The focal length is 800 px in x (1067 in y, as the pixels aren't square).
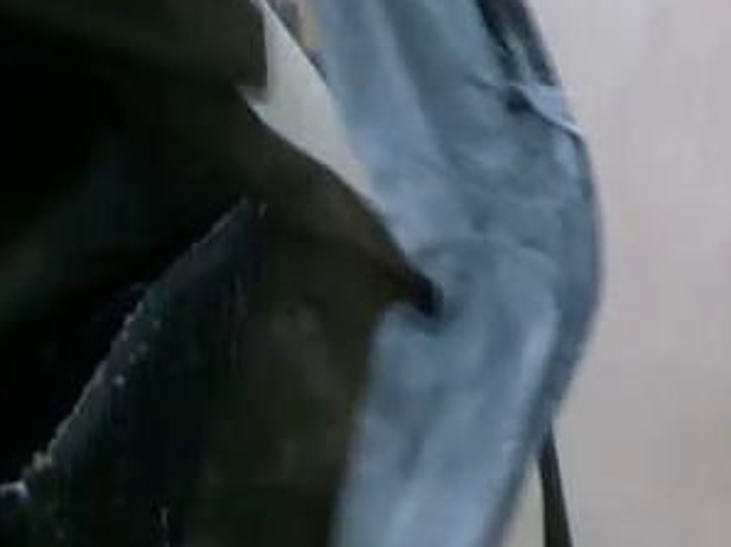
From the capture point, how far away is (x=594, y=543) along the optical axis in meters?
0.441

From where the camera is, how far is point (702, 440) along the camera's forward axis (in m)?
0.345

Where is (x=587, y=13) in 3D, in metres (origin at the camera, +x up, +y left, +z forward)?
(0.117, -0.133, 0.456)

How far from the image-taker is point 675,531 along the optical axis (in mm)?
364

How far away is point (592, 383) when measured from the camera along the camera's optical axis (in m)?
0.444

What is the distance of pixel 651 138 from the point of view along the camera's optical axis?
0.387 meters

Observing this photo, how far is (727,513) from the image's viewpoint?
0.327 m

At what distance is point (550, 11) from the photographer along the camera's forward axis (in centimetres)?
50.6

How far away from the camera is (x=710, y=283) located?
1.111 feet

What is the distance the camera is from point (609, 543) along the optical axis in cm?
42.5
